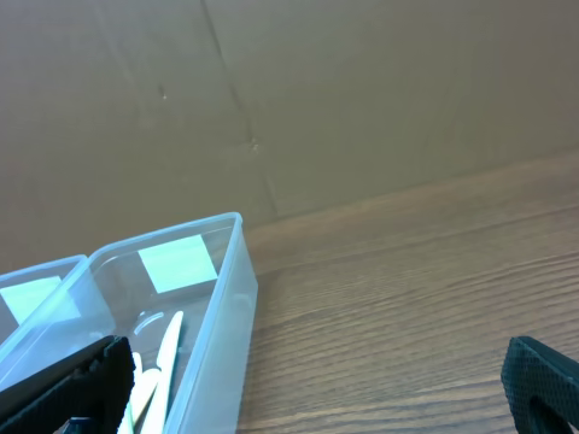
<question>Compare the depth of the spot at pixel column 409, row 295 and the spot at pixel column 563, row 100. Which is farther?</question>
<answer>spot at pixel column 563, row 100</answer>
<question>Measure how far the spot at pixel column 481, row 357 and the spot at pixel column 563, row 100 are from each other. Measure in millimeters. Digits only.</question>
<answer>441</answer>
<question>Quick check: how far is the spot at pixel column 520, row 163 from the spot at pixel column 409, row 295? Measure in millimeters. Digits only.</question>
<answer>333</answer>
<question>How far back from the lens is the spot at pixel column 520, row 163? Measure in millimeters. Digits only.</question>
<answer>568</answer>
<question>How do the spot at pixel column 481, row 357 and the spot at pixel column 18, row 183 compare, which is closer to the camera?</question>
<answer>spot at pixel column 481, row 357</answer>
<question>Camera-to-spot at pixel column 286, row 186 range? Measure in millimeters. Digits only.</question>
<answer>624</answer>
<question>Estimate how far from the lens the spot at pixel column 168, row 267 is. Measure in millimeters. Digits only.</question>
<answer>485</answer>
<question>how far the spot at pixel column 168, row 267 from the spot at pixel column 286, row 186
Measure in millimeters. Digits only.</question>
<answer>227</answer>
